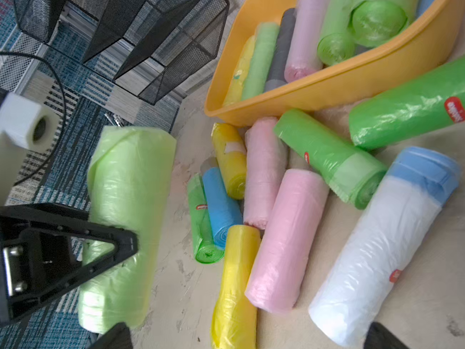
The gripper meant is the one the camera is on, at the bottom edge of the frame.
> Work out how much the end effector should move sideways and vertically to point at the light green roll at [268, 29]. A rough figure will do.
3 centimetres to the right, 14 centimetres up
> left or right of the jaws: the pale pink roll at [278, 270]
right
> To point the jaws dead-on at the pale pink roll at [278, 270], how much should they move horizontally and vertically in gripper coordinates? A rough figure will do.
3 centimetres to the right, 7 centimetres down
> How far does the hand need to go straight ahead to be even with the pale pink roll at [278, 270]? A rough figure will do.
12 centimetres
